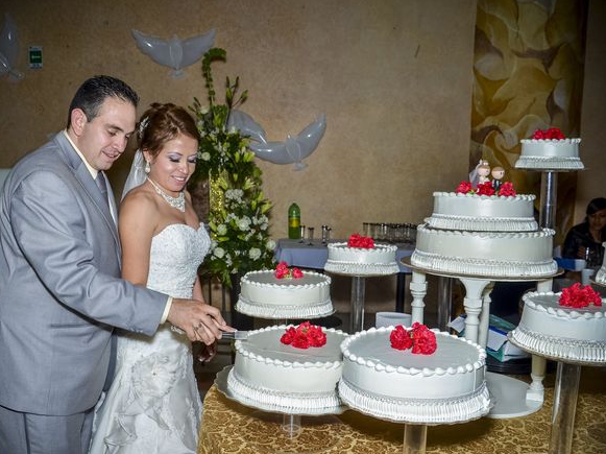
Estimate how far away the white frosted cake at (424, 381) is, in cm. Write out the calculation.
Edges: (337, 383), (490, 394)
Real size: about 40.3 cm
Size in the image = sqrt((490 - 337)^2 + (394 - 383)^2) = 153 px
Focal length: about 560 px
Depth = focal length * real size / size in the image = 560 * 40.3 / 153 = 147.5 cm
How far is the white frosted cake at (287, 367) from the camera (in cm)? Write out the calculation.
Edges: (229, 371), (341, 371)
Real size: about 35.7 cm
Size in the image = 341 - 229 = 112 px
Depth = focal length * real size / size in the image = 560 * 35.7 / 112 = 178.5 cm
